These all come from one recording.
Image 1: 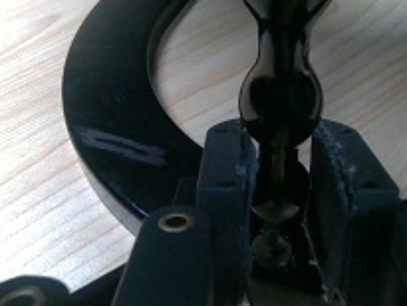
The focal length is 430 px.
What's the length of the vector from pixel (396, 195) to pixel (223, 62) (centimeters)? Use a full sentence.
The distance separating pixel (396, 195) and pixel (223, 62) is roughly 15.4 cm.
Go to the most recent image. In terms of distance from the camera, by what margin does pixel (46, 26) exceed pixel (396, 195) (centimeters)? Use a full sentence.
With pixel (396, 195) set to zero depth, pixel (46, 26) sits at 17.7 cm.
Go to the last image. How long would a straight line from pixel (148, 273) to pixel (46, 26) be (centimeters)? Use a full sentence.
The 3D distance between pixel (148, 273) and pixel (46, 26) comes to 22.4 cm.
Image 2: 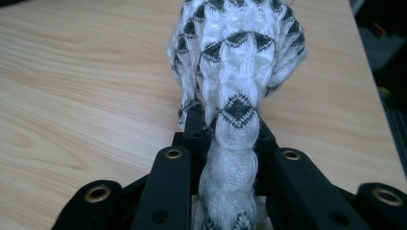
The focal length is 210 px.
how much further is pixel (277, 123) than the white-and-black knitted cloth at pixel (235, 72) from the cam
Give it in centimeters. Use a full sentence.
The camera's distance to pixel (277, 123) is greater than its distance to the white-and-black knitted cloth at pixel (235, 72) by 11.1 cm.
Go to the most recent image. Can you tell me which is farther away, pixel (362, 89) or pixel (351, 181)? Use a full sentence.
Of pixel (362, 89) and pixel (351, 181), the one with the larger depth is pixel (362, 89).
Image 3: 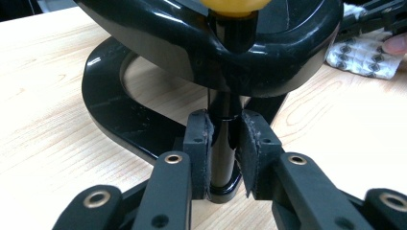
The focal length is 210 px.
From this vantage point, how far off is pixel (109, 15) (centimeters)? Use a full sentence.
Pixel (109, 15) appears at a camera distance of 7.6 cm.
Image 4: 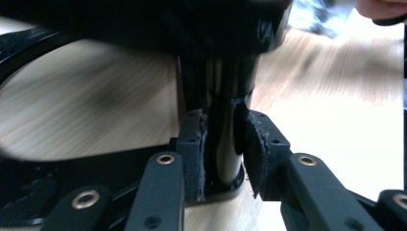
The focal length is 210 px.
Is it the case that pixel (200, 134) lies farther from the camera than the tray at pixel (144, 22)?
yes
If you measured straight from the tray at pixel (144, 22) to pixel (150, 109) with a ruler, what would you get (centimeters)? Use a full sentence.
A string stretched from the tray at pixel (144, 22) to pixel (150, 109) would measure 12.5 cm.
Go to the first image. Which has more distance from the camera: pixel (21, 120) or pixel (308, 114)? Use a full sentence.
Between pixel (21, 120) and pixel (308, 114), the one that lies farther from the camera is pixel (21, 120).
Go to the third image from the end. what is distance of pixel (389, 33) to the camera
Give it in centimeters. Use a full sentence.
The distance between the lens and pixel (389, 33) is 167.8 cm.
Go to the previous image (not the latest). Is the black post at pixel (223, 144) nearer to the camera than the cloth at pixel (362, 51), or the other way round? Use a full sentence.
Of the cloth at pixel (362, 51) and the black post at pixel (223, 144), nearest the camera position is the black post.
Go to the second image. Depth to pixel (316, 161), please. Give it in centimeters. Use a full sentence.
In camera coordinates, pixel (316, 161) has a depth of 16.3 cm.
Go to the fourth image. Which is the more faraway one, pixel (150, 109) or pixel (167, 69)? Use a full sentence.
Of pixel (150, 109) and pixel (167, 69), the one with the larger depth is pixel (167, 69).
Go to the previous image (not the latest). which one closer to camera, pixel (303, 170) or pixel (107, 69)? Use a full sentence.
Looking at pixel (303, 170) and pixel (107, 69), the camera sits closer to pixel (303, 170).
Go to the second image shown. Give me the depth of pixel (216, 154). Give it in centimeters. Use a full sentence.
The camera is separated from pixel (216, 154) by 7.3 cm.
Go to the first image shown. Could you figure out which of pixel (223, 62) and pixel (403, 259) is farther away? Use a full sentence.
Checking pixel (223, 62) against pixel (403, 259), the farther from the camera turns out to be pixel (223, 62).
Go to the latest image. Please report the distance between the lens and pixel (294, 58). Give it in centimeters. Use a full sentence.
Pixel (294, 58) has a depth from the camera of 22.2 cm.
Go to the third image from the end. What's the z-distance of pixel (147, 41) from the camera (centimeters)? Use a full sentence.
The depth at pixel (147, 41) is 24.5 cm.
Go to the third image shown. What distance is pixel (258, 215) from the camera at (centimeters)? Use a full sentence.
The distance between the camera and pixel (258, 215) comes out to 13.8 cm.
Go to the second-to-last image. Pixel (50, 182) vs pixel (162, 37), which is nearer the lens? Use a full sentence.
Measured from the camera, the closer of pixel (50, 182) and pixel (162, 37) is pixel (162, 37).
